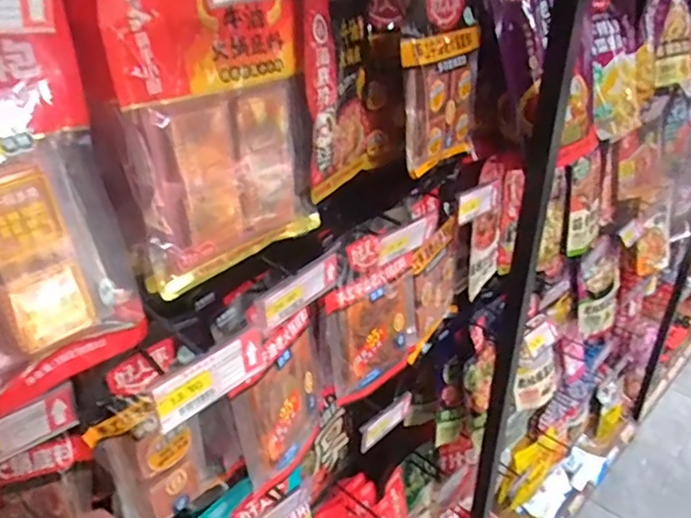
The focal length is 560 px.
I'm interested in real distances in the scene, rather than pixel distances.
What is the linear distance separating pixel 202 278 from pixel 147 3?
0.771ft

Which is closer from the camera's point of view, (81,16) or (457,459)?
(81,16)

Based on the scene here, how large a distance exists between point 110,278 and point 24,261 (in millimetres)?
73

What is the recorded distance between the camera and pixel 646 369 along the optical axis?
6.701 feet

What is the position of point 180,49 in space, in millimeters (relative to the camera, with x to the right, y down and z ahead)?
(-131, -167, 443)

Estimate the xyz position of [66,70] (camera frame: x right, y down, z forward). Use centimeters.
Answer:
(-18.8, -12.7, 37.3)

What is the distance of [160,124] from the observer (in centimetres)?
44.5

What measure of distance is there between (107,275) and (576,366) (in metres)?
1.396

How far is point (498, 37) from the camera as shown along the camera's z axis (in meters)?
0.742

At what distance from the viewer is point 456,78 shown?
2.367 ft

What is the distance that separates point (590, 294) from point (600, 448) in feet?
2.689

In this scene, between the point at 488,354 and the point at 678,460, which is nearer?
the point at 488,354

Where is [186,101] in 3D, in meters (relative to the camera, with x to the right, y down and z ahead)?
(-0.130, -0.129, 0.453)

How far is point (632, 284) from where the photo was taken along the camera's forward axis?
1.628m

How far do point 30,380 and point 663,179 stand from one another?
1545 mm

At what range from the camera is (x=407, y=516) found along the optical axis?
112.5 cm

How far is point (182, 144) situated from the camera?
46.5 cm

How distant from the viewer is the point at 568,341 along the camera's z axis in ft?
4.654

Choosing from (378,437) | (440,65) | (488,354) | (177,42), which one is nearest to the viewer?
(177,42)

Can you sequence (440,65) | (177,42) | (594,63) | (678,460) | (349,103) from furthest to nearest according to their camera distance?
(678,460) > (594,63) > (440,65) > (349,103) > (177,42)

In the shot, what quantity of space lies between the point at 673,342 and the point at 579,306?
3.668 feet

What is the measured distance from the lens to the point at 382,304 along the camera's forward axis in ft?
2.485

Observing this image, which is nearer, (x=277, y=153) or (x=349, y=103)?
(x=277, y=153)
